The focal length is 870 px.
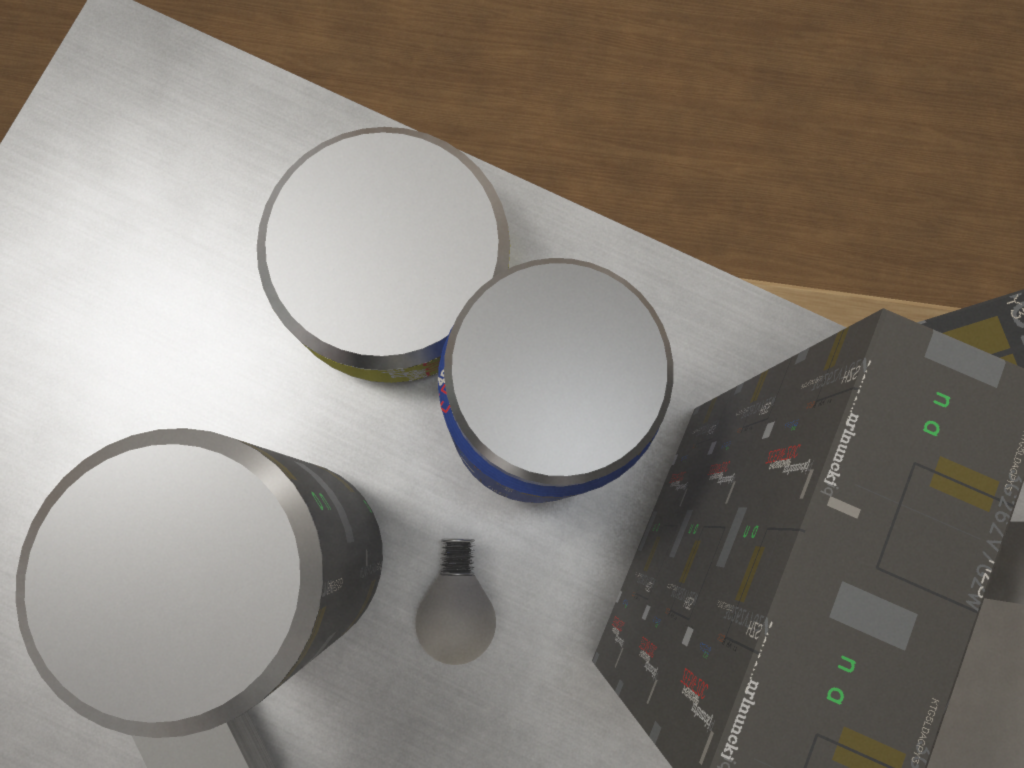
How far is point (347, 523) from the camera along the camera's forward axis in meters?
0.237

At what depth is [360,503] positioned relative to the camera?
0.932 ft

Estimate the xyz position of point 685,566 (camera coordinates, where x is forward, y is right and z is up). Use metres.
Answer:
(0.230, 0.046, -0.049)

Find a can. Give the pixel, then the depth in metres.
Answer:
(379, 249), 0.287 metres

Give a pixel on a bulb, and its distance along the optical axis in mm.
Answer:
(456, 610), 279 mm

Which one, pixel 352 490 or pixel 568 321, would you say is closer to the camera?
pixel 568 321

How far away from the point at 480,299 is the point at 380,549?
12.1 centimetres

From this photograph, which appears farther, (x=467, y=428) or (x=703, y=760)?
(x=467, y=428)

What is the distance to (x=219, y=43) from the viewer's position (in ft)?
1.097

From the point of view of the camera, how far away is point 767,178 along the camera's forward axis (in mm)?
1109

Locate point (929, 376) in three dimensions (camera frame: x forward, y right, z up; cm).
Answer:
(16.4, 7.9, 0.1)

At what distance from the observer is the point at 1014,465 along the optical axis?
0.162 metres

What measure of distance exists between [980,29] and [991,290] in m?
0.357

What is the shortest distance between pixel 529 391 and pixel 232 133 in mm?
190

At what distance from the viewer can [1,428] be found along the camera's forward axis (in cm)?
30.9

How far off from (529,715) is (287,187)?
0.649 feet

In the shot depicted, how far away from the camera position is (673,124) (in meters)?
1.117

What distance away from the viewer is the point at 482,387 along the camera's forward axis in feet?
0.681

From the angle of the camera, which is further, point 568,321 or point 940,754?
point 940,754
